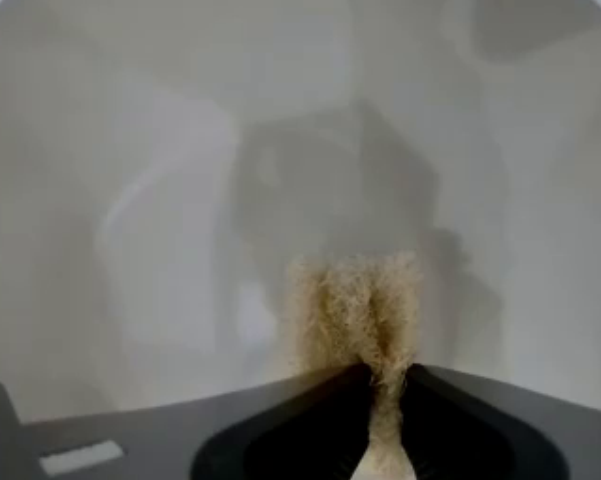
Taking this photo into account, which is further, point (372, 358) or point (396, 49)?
point (372, 358)

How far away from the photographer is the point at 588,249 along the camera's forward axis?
59mm

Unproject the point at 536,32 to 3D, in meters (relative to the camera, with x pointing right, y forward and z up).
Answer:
(0.064, 0.052, 0.062)

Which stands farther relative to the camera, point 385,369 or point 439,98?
point 385,369

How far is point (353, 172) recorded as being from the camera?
0.322 feet

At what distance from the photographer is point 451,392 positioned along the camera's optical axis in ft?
0.228

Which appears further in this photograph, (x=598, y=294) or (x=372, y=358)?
(x=372, y=358)

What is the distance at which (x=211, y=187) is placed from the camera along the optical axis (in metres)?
0.114

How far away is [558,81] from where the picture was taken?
0.176ft

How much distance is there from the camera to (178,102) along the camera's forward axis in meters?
0.112

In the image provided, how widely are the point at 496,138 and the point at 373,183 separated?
46 millimetres

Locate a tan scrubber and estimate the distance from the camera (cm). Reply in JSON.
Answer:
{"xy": [353, 304], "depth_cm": 10.9}

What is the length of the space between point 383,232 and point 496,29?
0.260 feet

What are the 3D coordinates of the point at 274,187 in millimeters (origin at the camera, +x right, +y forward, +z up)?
(-10, 106, 19)

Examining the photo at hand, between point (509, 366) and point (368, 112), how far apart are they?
0.364ft

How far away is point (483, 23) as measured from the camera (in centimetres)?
6.3

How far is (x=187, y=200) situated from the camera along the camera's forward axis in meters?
0.118

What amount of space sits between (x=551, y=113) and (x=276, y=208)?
10.1 cm
